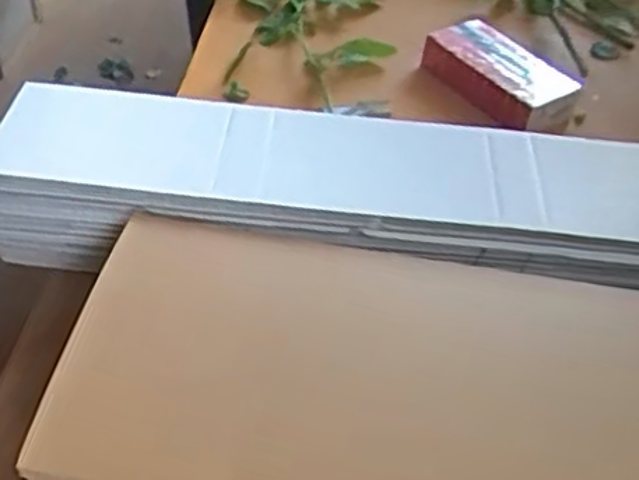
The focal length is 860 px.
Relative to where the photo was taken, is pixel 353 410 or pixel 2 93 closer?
pixel 353 410

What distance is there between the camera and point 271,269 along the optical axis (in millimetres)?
582

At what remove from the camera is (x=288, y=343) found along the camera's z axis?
53.7 centimetres

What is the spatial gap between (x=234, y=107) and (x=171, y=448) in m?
0.317

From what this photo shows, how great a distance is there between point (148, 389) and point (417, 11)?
65.6 cm

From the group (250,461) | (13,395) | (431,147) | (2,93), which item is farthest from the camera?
(2,93)

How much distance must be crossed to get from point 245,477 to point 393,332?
0.456ft

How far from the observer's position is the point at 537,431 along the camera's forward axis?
1.637 ft

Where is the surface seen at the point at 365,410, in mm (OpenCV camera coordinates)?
(27, 100, 503)

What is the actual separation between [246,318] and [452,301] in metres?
0.135

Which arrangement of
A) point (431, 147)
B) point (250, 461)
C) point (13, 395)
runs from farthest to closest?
point (431, 147) → point (13, 395) → point (250, 461)

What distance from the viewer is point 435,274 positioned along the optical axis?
1.933ft

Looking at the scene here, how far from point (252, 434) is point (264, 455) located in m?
0.016

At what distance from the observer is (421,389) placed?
0.515 meters

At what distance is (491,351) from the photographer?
1.757 feet

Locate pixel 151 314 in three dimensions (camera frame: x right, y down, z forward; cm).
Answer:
(-10.7, 4.7, 54.9)

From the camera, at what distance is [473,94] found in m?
0.882

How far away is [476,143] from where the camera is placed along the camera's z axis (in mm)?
703

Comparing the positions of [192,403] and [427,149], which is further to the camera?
[427,149]

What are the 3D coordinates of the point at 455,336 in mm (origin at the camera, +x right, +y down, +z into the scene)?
(85, 61, 545)

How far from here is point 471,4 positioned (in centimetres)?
100.6

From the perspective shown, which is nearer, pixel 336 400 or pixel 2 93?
pixel 336 400
